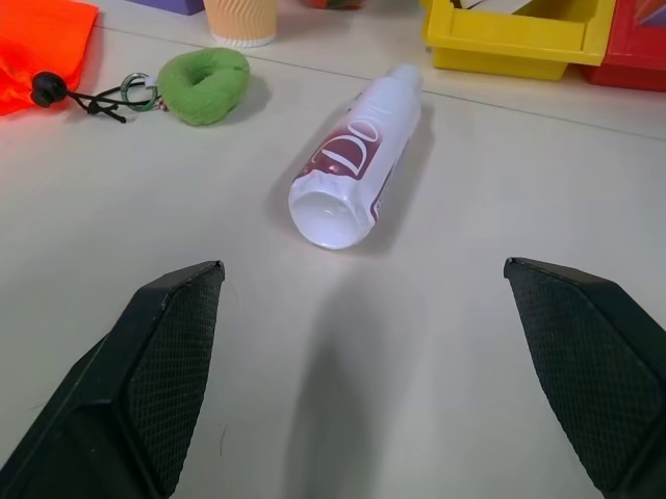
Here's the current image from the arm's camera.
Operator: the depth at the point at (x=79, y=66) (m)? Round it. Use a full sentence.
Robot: Seen from the camera, the point at (x=79, y=66) lies at a depth of 0.29m.
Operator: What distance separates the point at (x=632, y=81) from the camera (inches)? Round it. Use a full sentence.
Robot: From the lens, the point at (x=632, y=81) is about 13in away.
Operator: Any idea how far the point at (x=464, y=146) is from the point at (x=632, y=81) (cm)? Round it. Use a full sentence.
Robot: As the crow flies, the point at (x=464, y=146) to the point at (x=632, y=81) is 18cm.
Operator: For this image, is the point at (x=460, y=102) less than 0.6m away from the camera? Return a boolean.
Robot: True
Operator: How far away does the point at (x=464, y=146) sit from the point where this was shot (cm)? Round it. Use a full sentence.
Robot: Measured from the camera, the point at (x=464, y=146) is 25cm away.
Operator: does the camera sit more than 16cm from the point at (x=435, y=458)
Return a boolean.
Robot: False
